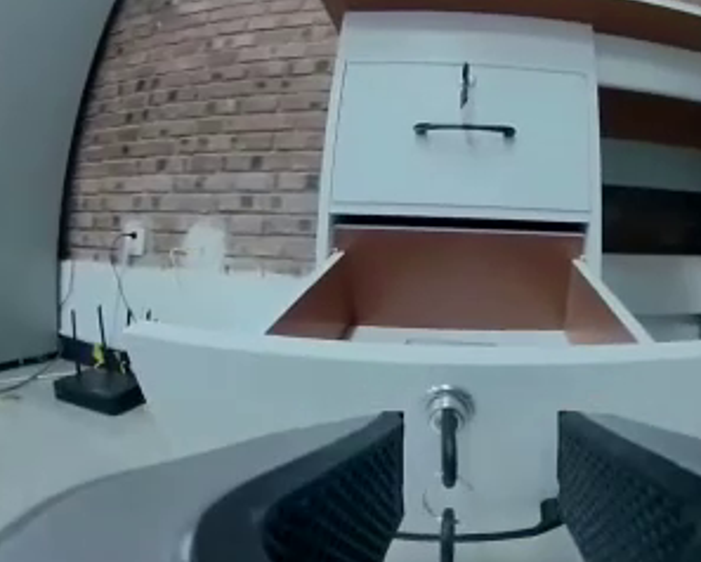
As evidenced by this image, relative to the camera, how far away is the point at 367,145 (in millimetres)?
399

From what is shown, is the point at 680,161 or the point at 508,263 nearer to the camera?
the point at 508,263

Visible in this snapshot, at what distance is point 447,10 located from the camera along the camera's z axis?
0.362 m

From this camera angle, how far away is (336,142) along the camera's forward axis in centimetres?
41.0

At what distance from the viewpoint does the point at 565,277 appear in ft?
1.193

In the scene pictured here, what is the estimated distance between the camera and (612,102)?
0.403 meters

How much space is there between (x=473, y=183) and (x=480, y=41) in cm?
18.3

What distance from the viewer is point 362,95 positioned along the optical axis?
1.308 ft

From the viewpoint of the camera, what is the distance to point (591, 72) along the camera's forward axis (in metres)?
0.312

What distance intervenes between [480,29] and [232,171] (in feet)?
2.891

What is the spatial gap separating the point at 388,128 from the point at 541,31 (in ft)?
0.758

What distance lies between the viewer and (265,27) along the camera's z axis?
1.042 m

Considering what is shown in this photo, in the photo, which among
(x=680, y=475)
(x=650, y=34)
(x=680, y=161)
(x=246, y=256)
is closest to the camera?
(x=680, y=475)

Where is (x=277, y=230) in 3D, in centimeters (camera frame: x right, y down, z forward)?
(-20.6, -13.8, 103.9)

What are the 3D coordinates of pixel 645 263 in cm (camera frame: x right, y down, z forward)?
(67.0, -2.6, 63.1)

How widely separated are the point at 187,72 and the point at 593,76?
4.157 feet

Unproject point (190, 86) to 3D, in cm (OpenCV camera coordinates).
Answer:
(-57.1, -61.3, 112.8)

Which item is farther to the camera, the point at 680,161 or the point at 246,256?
the point at 246,256

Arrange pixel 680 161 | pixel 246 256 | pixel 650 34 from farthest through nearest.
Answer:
pixel 246 256, pixel 680 161, pixel 650 34

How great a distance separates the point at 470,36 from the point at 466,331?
0.368m

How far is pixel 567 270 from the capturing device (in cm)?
36.0

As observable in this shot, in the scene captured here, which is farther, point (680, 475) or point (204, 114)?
point (204, 114)

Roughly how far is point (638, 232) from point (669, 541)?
0.978m
